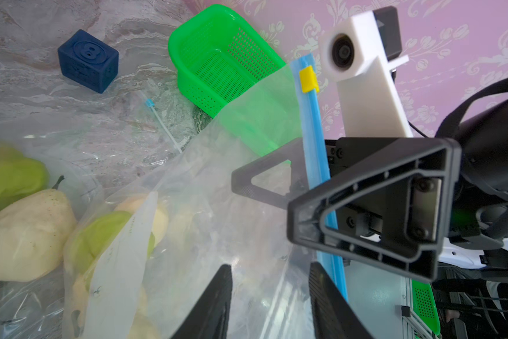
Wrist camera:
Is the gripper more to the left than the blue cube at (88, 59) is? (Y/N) N
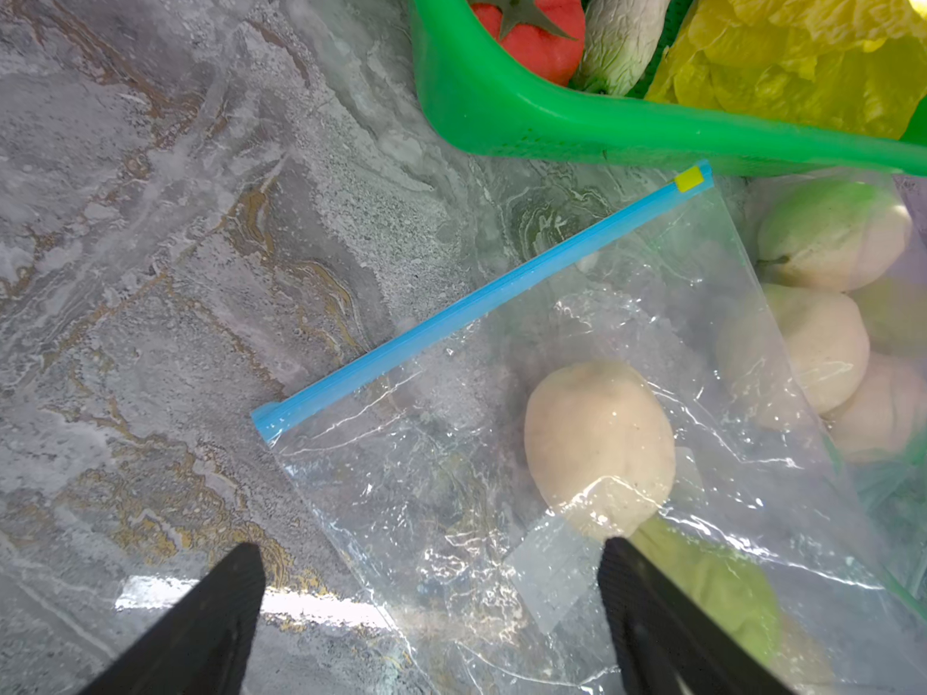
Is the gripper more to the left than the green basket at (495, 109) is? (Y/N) Y
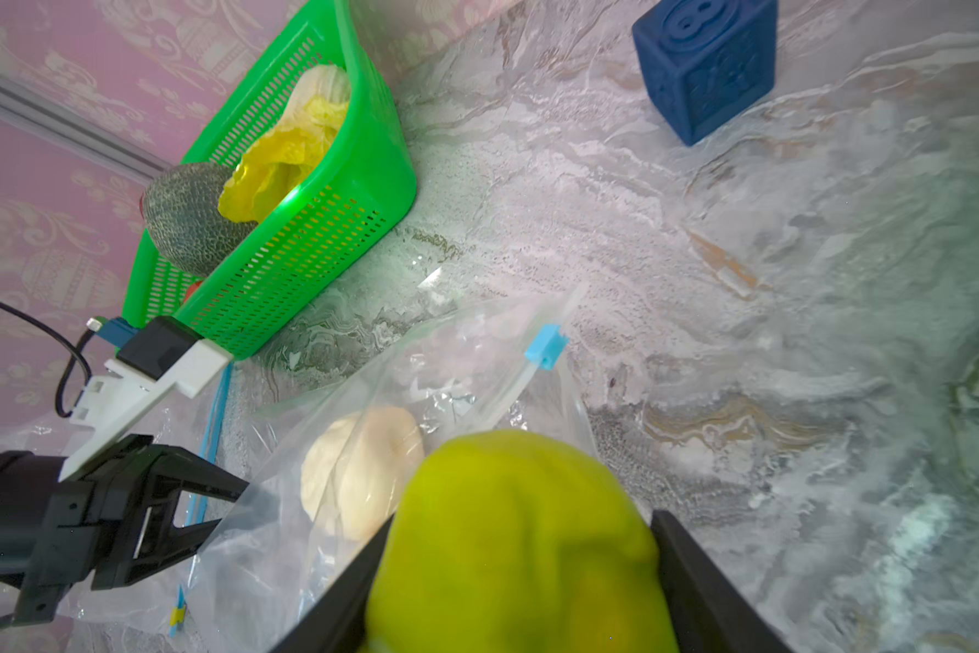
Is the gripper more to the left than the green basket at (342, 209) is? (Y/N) N
